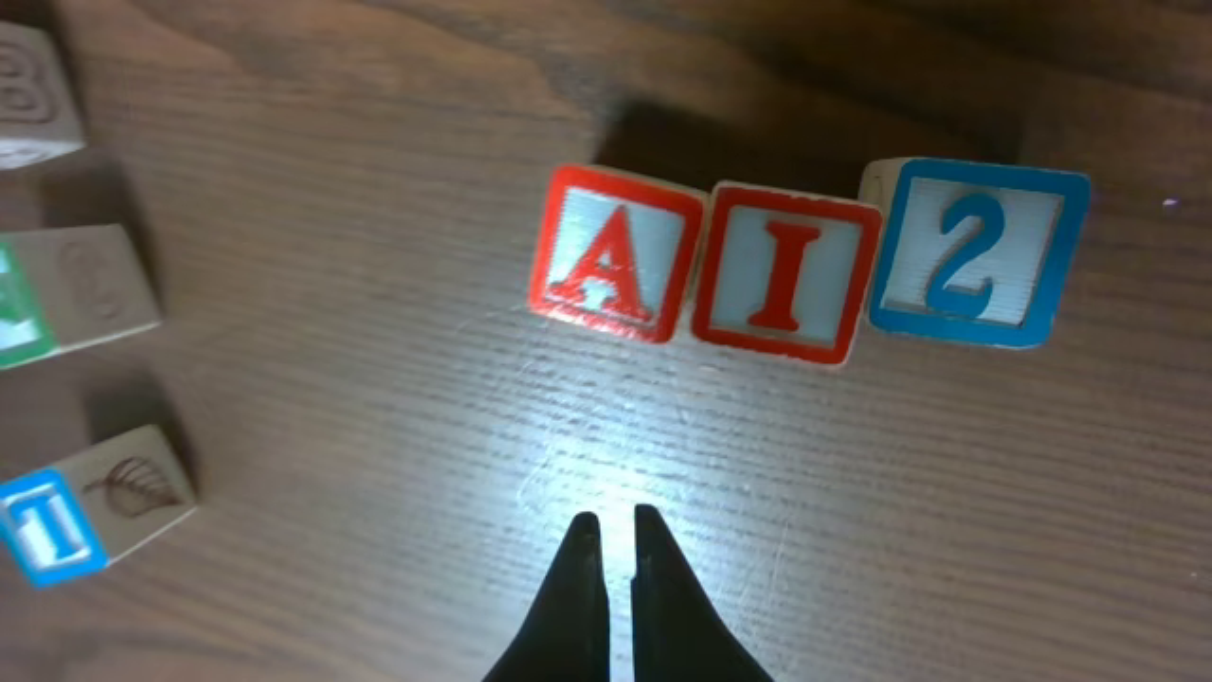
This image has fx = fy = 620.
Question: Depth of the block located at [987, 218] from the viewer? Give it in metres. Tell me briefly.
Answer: The block located at [987, 218] sits 0.10 m from the camera.

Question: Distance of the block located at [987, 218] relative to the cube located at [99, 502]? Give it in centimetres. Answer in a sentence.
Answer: The real-world distance between the cube located at [99, 502] and the block located at [987, 218] is approximately 22 cm.

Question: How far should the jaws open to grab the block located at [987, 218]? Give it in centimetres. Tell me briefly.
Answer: The block located at [987, 218] is approximately 3 cm in width.

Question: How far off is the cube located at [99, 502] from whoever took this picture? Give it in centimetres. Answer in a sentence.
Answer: From the viewpoint of this photo, the cube located at [99, 502] is 16 cm away.

